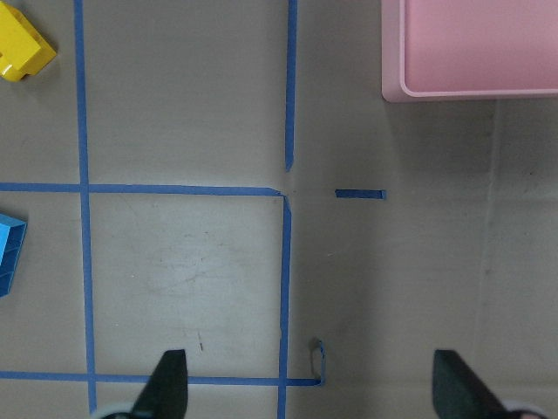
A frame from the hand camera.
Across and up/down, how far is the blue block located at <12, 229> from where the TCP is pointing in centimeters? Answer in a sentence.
The move is 31.9 cm to the left and 0.3 cm up.
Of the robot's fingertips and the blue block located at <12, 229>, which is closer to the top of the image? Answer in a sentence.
The blue block located at <12, 229> is closer to the top edge than the robot's fingertips.
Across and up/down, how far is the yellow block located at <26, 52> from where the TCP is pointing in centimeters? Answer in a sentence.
The move is 28.5 cm to the left and 19.4 cm up.
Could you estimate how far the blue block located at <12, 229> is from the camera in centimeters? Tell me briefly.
About 45.6 cm from the camera.
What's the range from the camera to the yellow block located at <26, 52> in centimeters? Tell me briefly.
42.7 cm, roughly.
